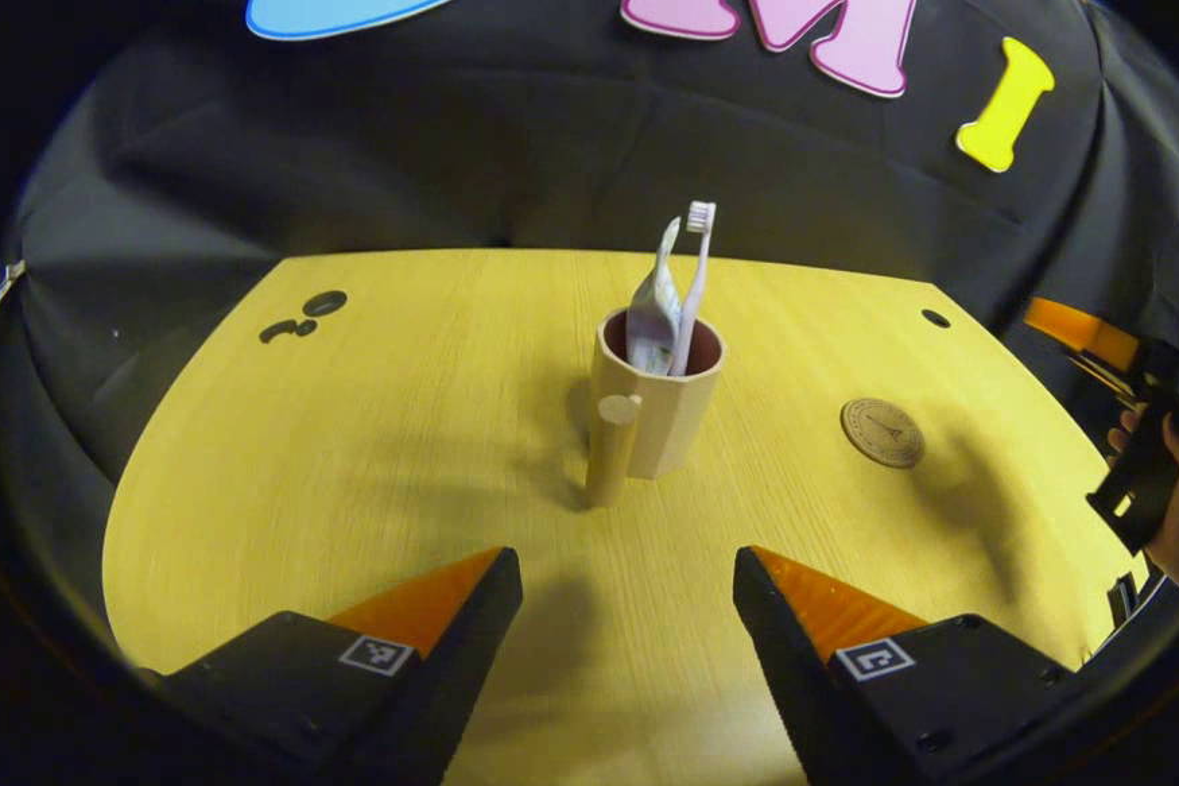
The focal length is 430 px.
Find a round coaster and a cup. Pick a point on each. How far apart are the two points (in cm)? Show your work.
Round coaster: at (883, 432), depth ≈ 34.6 cm
Cup: at (673, 394), depth ≈ 22.6 cm
Difference in the image plane ≈ 21.6 cm
Depth difference = 34.6 − 22.6 = 12.0 cm
Distance = √(difference in the image plane² + depth difference²) = √(21.6² + 12.0²) = 24.7 cm
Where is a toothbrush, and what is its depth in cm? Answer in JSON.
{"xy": [685, 330], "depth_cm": 24.4}
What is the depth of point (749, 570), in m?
0.12
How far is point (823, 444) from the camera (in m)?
0.33
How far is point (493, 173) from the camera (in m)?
0.41
